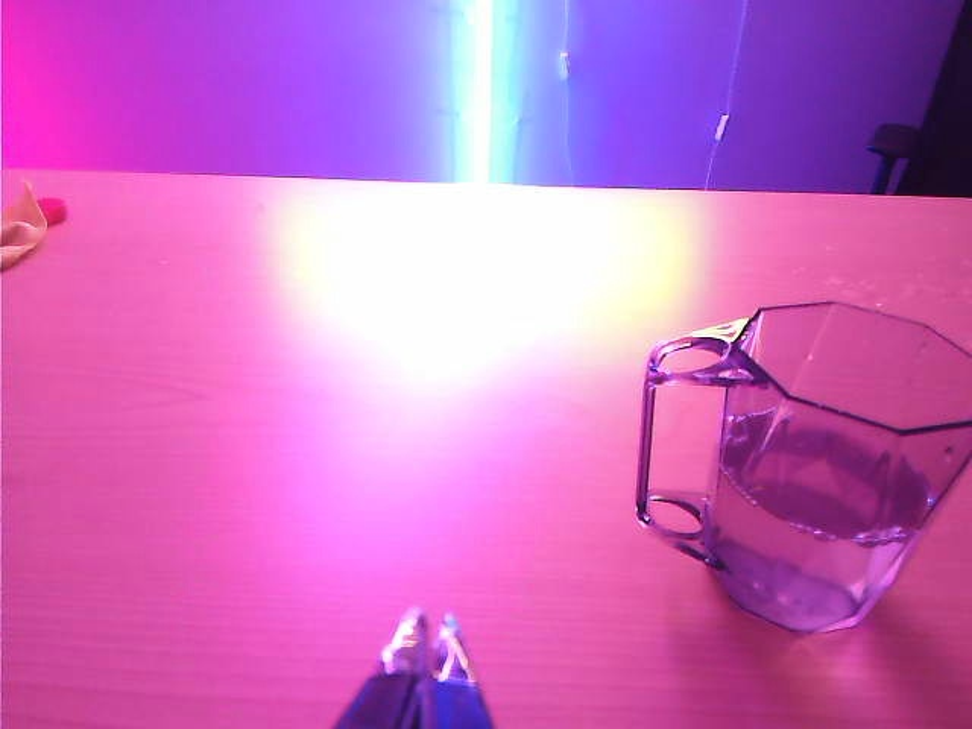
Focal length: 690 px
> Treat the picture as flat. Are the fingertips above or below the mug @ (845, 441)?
In the picture, the fingertips are below the mug @ (845, 441).
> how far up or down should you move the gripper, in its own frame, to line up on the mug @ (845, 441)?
You'd move 4.1 centimetres down.
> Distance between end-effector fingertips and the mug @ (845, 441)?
Around 16.0 centimetres, I'd say.
